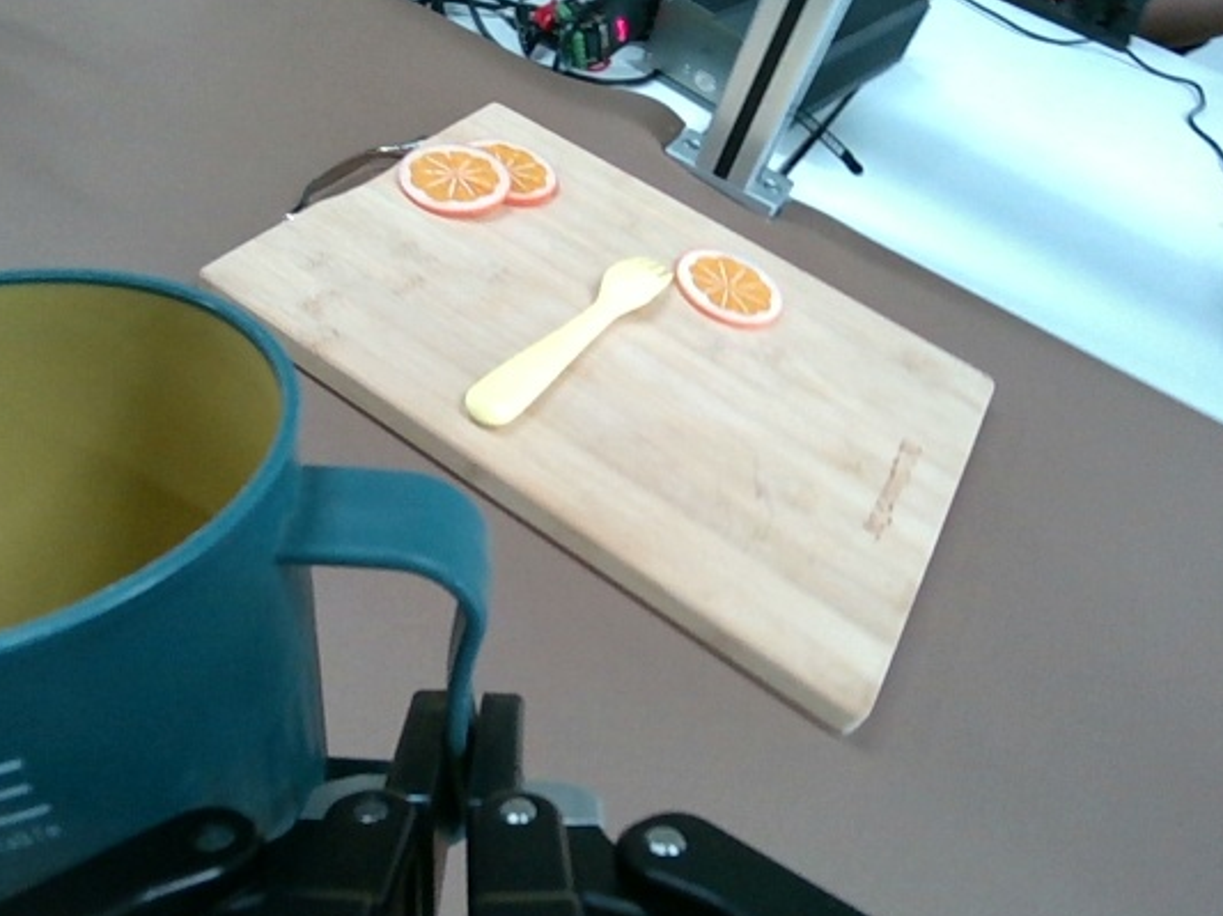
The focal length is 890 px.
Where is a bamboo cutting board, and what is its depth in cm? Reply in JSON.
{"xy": [756, 478], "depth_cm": 38.5}
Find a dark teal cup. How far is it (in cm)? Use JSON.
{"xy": [58, 524], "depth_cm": 15.5}
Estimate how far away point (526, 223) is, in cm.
46.7
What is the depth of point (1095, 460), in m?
0.472
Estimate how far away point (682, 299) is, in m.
0.454
